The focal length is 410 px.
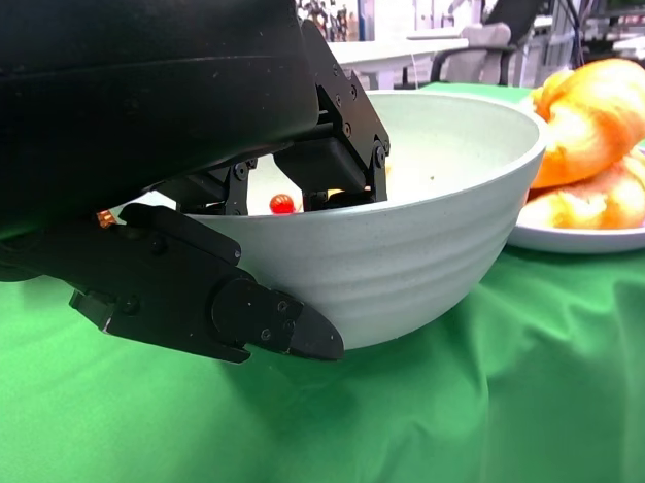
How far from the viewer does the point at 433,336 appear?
20.1cm

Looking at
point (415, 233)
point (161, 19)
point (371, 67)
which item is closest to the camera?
point (161, 19)

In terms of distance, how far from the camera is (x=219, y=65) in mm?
84

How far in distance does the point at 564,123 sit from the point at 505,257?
3.54 inches

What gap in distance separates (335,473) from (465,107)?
0.701 ft

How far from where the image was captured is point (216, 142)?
0.278 feet

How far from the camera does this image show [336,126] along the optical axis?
0.441 ft

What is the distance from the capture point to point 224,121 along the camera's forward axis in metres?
0.085

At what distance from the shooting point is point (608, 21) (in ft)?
8.618

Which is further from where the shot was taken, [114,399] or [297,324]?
[114,399]

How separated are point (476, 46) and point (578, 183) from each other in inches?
64.18

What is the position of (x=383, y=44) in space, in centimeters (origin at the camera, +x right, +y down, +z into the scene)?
(20.9, -67.2, 136.9)

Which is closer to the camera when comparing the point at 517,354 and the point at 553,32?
the point at 517,354

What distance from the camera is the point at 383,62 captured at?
46.49 inches

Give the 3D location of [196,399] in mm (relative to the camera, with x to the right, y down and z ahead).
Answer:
(-57, 71, 181)

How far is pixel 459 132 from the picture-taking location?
254mm

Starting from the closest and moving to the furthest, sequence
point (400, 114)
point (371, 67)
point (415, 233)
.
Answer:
point (415, 233)
point (400, 114)
point (371, 67)

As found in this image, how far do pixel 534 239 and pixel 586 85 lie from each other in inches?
4.00

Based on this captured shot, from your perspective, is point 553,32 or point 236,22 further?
point 553,32

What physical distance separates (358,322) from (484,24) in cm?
205.9

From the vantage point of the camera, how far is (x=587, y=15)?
2134mm

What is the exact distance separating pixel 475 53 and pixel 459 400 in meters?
1.795

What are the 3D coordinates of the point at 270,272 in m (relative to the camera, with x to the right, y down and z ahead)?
(-0.019, 0.011, 0.147)
